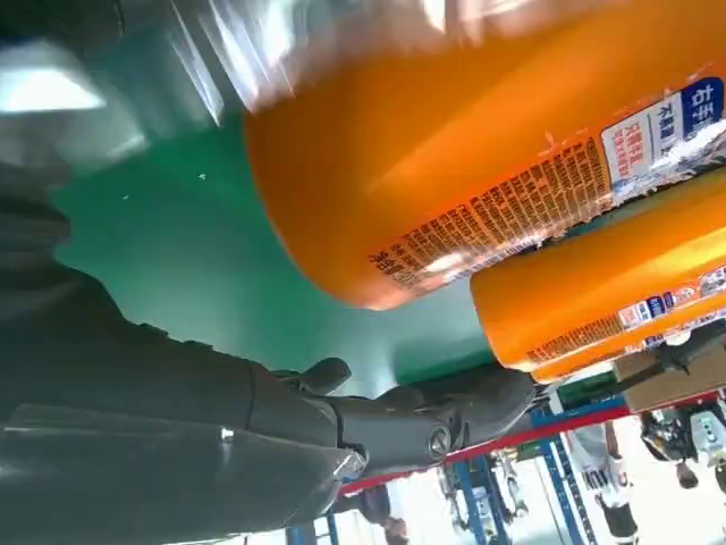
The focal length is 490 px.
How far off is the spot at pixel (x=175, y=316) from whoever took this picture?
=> From where the picture was taken, the spot at pixel (x=175, y=316) is about 12.6 inches away.
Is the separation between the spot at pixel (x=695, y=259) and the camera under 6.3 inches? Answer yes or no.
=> no
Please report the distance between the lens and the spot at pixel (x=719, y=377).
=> The spot at pixel (x=719, y=377) is at a depth of 36.3 inches.
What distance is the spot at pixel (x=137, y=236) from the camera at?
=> The spot at pixel (x=137, y=236) sits 8.8 inches from the camera.
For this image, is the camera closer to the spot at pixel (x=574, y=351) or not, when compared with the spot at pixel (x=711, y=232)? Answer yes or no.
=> no
